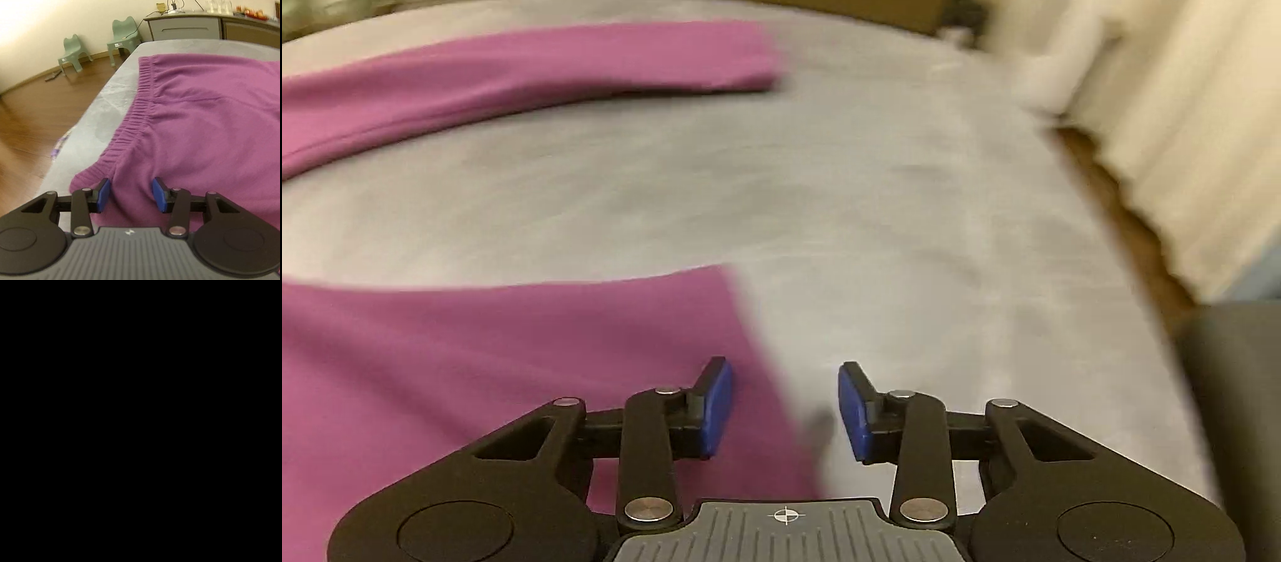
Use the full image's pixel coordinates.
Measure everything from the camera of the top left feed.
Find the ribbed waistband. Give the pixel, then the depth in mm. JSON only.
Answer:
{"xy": [140, 103], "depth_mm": 225}

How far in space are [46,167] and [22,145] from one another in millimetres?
491

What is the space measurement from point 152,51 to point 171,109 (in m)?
0.306

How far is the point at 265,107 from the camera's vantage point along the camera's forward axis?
6.65 inches

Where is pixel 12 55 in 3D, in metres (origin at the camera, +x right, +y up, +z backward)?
(-2.356, 1.652, -1.994)

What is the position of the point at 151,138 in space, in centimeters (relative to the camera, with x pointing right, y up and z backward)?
(1.3, 0.2, -18.1)

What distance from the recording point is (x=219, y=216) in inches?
2.57

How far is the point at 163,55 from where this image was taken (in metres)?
0.279

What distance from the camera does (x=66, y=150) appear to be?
23.2 cm

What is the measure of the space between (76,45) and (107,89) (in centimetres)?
190.8

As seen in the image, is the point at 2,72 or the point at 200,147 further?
the point at 2,72

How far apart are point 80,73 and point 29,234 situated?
1.959 metres

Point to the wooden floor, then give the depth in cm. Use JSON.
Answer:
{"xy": [10, 129], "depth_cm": 138.2}

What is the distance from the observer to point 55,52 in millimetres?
1904

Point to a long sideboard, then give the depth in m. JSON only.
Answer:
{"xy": [194, 28], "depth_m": 1.034}

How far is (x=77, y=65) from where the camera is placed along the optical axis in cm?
168.7

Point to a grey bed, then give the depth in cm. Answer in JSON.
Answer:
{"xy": [112, 90], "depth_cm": 31.6}

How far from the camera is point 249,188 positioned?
12.3 centimetres

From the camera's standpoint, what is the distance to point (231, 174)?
142 mm

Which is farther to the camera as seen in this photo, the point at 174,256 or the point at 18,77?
the point at 18,77

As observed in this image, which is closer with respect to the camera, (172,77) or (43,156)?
(172,77)
